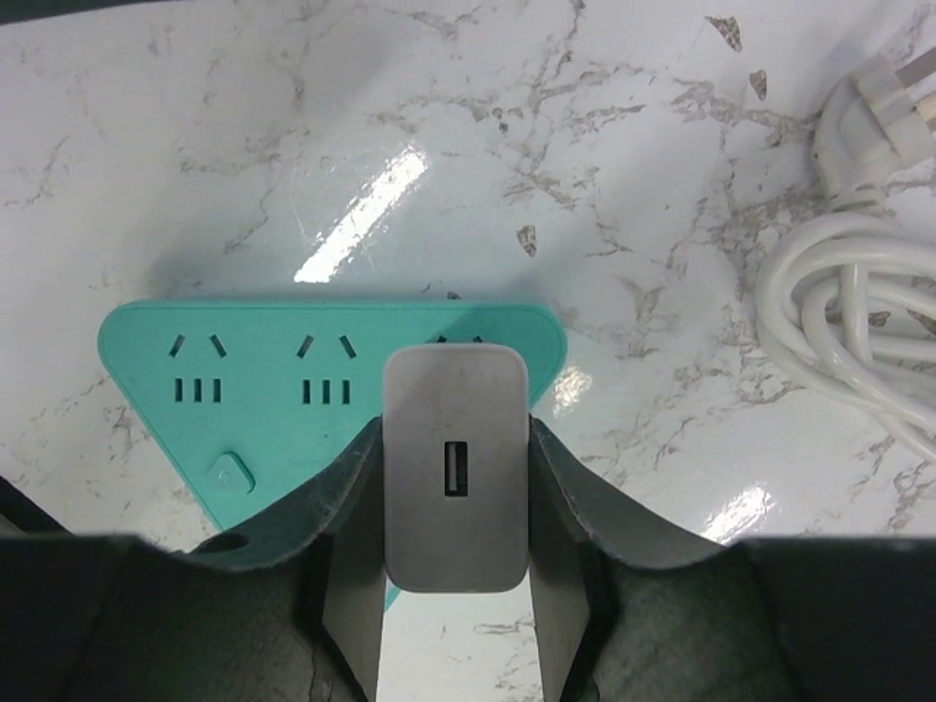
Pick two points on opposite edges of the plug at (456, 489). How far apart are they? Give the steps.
Physical size ≈ 5.4 cm
Endpoints: (456, 344), (456, 591)
Size in pixels = 591 − 344 = 247 px
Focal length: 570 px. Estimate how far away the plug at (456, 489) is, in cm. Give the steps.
Distance from the camera = focal length × physical size / size in pixels = 570 × 5.4 / 247 = 12.5 cm
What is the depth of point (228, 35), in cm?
19.1
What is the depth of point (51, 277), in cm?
21.2
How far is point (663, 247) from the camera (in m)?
0.199
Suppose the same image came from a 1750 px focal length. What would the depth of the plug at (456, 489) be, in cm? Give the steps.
Distance from the camera = focal length × physical size / size in pixels = 1750 × 5.4 / 247 = 38.3 cm
